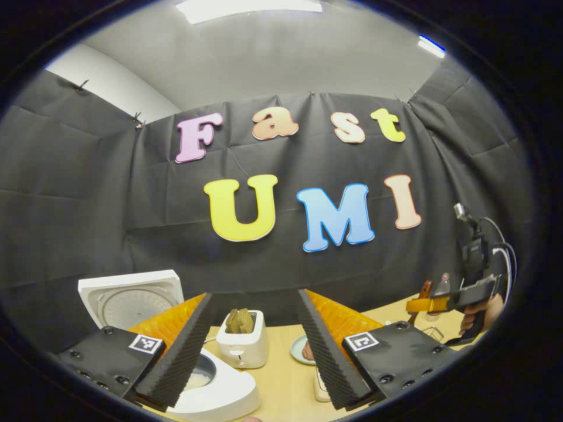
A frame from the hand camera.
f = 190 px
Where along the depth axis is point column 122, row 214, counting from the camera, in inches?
31.2 in
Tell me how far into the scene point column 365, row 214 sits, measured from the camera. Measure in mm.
828 mm
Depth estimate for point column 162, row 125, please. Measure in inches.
39.2 in
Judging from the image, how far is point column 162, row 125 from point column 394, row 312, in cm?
185.8 cm
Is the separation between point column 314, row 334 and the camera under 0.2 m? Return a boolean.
true
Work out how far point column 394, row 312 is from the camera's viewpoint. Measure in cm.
61.8 cm
